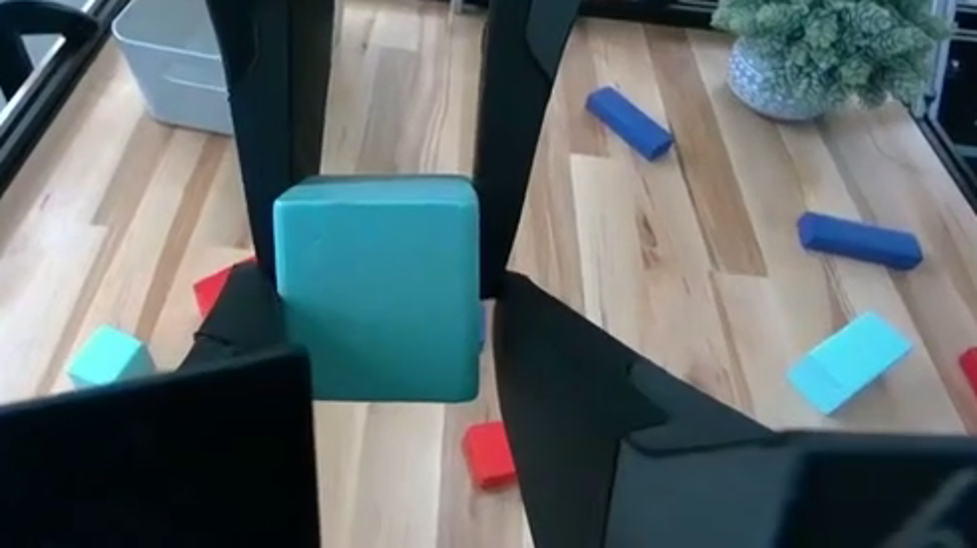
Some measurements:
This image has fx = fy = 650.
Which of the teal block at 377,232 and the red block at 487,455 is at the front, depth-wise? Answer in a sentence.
In the comparison between the teal block at 377,232 and the red block at 487,455, the closer to the camera is the teal block.
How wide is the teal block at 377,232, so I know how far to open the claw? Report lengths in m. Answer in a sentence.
For the teal block at 377,232, the width is 0.029 m.
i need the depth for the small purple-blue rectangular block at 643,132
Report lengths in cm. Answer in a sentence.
The distance from the camera to the small purple-blue rectangular block at 643,132 is 51.6 cm.
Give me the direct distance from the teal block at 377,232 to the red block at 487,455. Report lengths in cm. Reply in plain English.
Straight-line distance, the teal block at 377,232 to the red block at 487,455: 28.1 cm.
